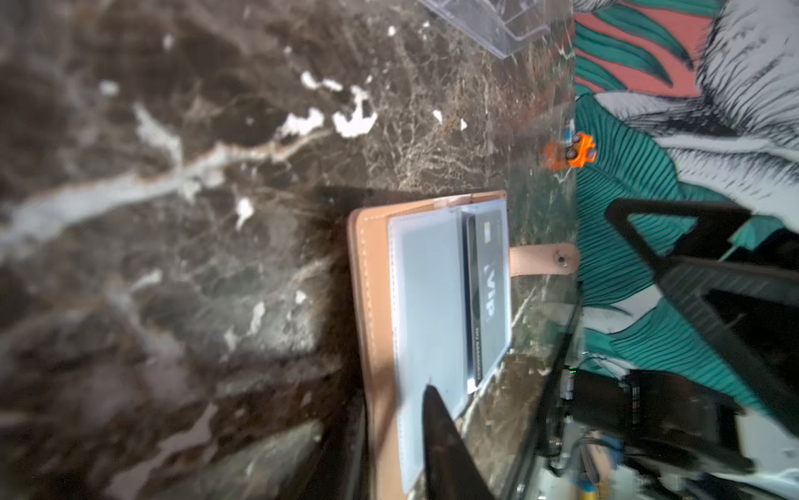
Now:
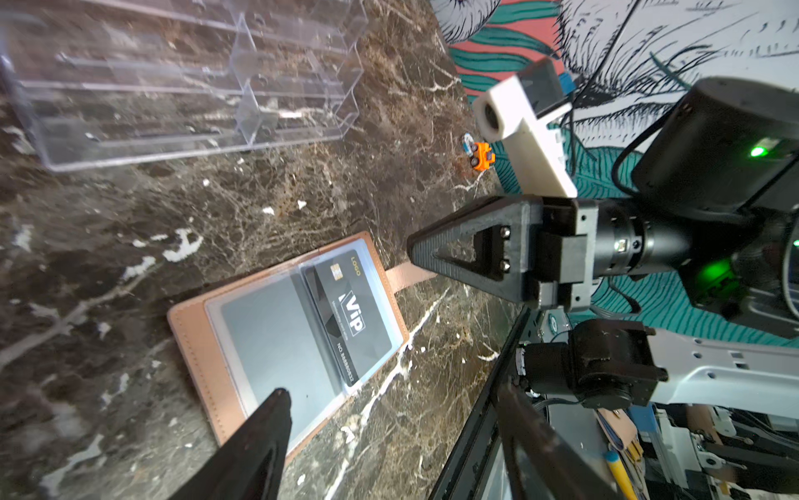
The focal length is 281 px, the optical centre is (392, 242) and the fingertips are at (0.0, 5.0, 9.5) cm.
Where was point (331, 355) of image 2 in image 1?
[469, 341]
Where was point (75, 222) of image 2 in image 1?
out of view
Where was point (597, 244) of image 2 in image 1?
out of view
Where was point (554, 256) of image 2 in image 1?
out of view
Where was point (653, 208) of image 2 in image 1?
out of view
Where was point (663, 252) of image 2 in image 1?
out of view
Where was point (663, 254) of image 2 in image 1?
out of view
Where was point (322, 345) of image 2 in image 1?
[465, 325]
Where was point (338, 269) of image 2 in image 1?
[488, 230]
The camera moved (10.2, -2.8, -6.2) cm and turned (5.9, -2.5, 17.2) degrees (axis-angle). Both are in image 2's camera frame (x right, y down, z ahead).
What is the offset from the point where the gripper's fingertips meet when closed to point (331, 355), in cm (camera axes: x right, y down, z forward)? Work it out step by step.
Same point in image 1: (469, 341)
Lens distortion: small
With the camera's turn undone = (469, 341) rotated by (-5.9, 2.5, -17.2) degrees = (517, 345)
Shift in x = 517 - 331 = 186 px
Pixels from centre = 517 - 392 = 125 px
Depth = (focal length * move right - pixels from centre * move ahead) / shift = (281 * 10.2 - 125 * (-6.2)) / 186 = (2866.2 - (-775)) / 186 = 3641.2 / 186 = 19.6 cm
Right of the camera ~ -4.3 cm
Down from the camera ~ 7.4 cm
Offset = (right, down, depth) - fingertips = (-4.3, 7.4, 19.6) - (0.0, 5.0, 9.5) = (-4.3, 2.4, 10.1) cm
Would the fingertips close on that exact spot? no
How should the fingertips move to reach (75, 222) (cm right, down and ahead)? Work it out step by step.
Same point in image 1: out of view, so can't triangulate
Depth ~ 13.4 cm
Right of the camera = (x - centre x) * depth / focal length = (75 - 392) * 13.4 / 281 = -15.1 cm
Down from the camera = (y - centre y) * depth / focal length = (222 - 242) * 13.4 / 281 = -1.0 cm
Offset = (right, down, depth) - fingertips = (-15.1, -1.0, 13.4) - (0.0, 5.0, 9.5) = (-15.1, -6.0, 3.9) cm
Would the fingertips close on that exact spot? no
